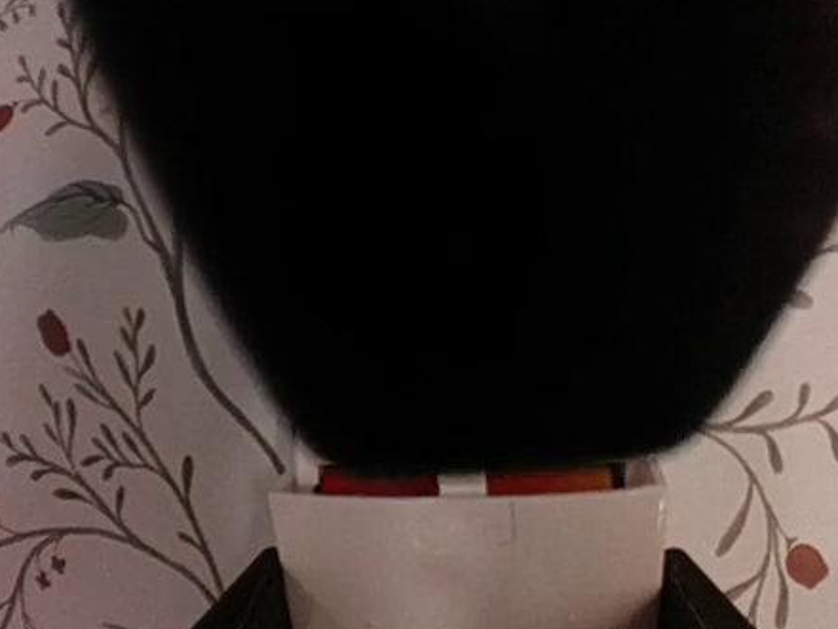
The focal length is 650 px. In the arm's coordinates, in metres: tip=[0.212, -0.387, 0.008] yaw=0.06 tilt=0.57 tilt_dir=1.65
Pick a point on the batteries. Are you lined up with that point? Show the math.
Batteries: at (462, 479)
Spot straight below the gripper: (473, 588)
Gap right in the picture ~ -0.001 m
Gap up in the picture ~ 0.020 m
Picture right, in the arm's axes = (cos(yaw), sin(yaw)) = (cos(0.06), sin(0.06)) = (0.998, 0.060)
Picture up, in the arm's axes = (-sin(yaw), cos(yaw)) = (-0.060, 0.998)
Move = gap right * picture right + gap up * picture up = -0.001 * (0.998, 0.060) + 0.020 * (-0.060, 0.998) = (-0.002, 0.020) m
Goal = tip + move = (0.212, -0.387) + (-0.002, 0.020) = (0.210, -0.367) m
Distance to move = sqrt((-0.002)**2 + 0.020**2) = 0.02010 m
Lined up (within 0.02 m)? 0.02010 >= 0.02, so no
